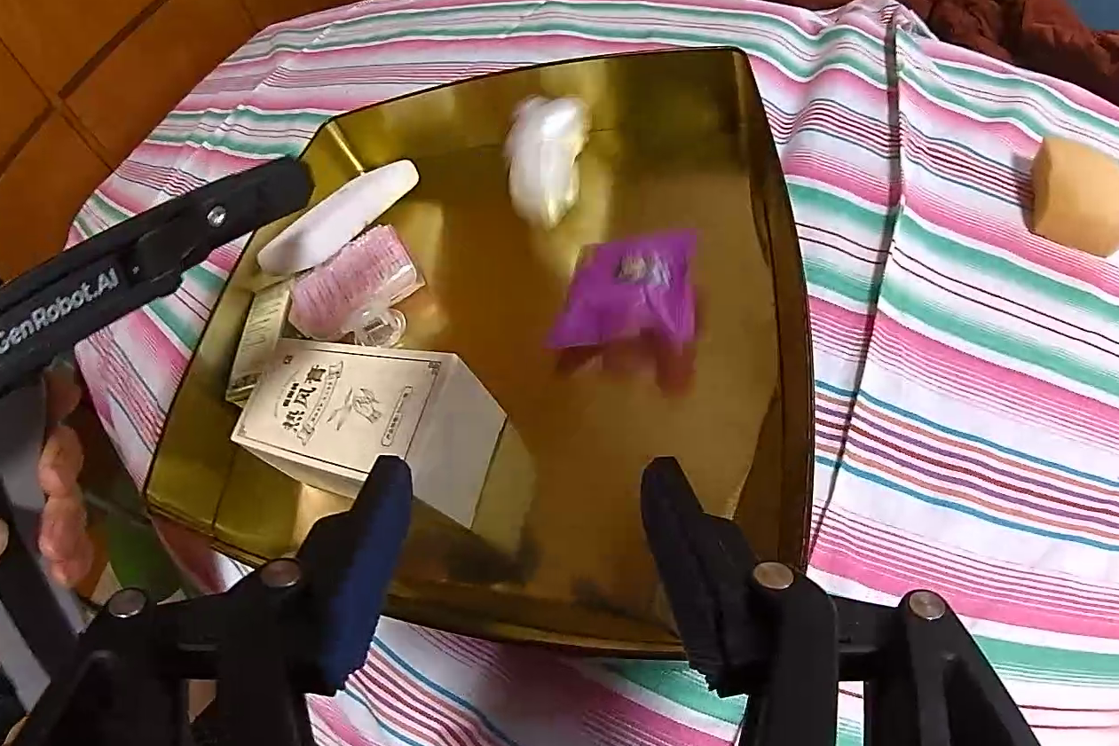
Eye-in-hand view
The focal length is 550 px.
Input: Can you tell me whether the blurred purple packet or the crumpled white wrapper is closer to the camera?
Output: The blurred purple packet
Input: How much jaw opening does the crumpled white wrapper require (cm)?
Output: 3.9 centimetres
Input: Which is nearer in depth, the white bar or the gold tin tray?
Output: The gold tin tray
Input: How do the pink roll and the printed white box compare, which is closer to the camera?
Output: The printed white box
